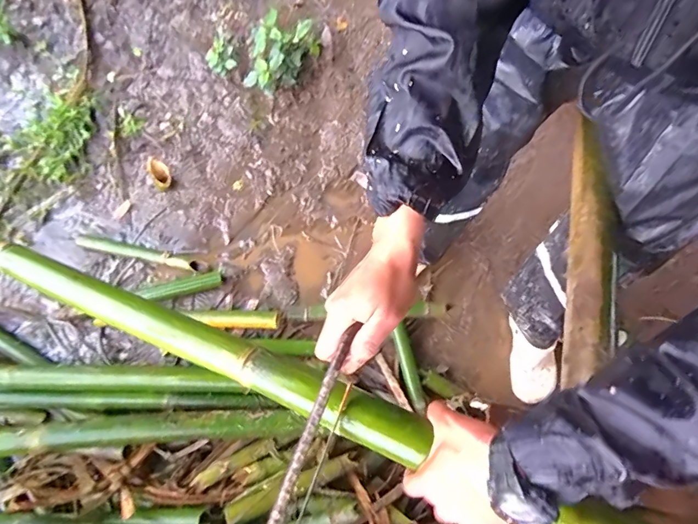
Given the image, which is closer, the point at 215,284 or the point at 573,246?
the point at 573,246

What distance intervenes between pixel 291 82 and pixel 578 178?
3.126 feet

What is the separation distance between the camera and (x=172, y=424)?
34.04 inches

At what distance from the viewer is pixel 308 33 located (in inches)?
51.55

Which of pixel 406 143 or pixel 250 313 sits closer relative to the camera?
pixel 406 143

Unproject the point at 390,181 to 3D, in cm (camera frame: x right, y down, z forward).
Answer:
(3.8, -7.3, 38.1)

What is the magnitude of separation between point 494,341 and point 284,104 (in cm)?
93.7

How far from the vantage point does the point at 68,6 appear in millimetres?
1371

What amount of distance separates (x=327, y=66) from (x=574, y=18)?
3.856 feet

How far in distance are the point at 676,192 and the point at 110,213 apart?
127.7cm

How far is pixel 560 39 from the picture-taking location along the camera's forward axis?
49.9 centimetres

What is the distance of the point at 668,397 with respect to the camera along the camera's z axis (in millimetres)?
282

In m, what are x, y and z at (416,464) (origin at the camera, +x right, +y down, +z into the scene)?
(0.069, 0.208, 0.431)

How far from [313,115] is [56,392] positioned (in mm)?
990

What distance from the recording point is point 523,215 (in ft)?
3.980

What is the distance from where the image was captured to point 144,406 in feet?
3.094

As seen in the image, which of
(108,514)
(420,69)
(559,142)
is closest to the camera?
(420,69)

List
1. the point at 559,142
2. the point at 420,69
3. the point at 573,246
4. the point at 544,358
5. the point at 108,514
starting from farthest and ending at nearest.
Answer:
the point at 559,142 → the point at 544,358 → the point at 108,514 → the point at 573,246 → the point at 420,69

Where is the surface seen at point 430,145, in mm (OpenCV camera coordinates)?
(75, -107, 388)

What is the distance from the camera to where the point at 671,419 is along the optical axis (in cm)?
27.0

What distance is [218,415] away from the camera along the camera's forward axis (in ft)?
2.880

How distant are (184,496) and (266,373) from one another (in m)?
0.553

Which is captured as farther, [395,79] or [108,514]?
[108,514]
